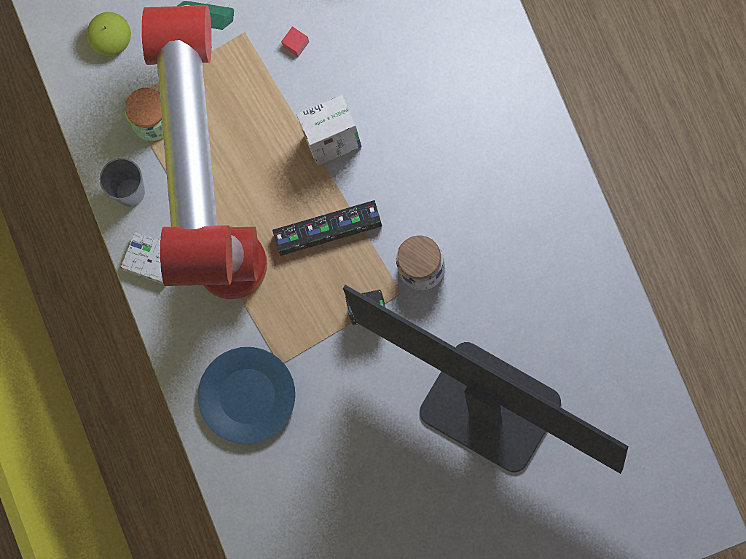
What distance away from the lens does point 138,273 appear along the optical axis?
16.138 feet

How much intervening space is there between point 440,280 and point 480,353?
0.507ft

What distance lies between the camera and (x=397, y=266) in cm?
483.2

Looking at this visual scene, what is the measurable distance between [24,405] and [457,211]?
877 mm

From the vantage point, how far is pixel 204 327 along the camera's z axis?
16.148 feet

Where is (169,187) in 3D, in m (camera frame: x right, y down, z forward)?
(-0.339, -0.154, 4.455)

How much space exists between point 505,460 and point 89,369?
1.248 m

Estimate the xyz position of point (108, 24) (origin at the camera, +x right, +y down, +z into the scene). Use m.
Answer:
(-0.492, -0.474, 4.964)

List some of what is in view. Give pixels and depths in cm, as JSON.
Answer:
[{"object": "box", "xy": [327, 228], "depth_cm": 489.8}]

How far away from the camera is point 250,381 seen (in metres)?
4.891

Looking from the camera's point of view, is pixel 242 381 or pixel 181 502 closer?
pixel 242 381

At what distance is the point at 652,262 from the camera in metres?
5.702

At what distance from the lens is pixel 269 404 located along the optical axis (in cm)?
488.0

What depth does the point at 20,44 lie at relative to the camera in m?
5.883

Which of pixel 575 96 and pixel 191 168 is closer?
pixel 191 168

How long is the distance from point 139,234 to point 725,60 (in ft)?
4.959

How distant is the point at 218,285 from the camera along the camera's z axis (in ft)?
16.064

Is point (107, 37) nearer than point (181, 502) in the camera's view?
Yes
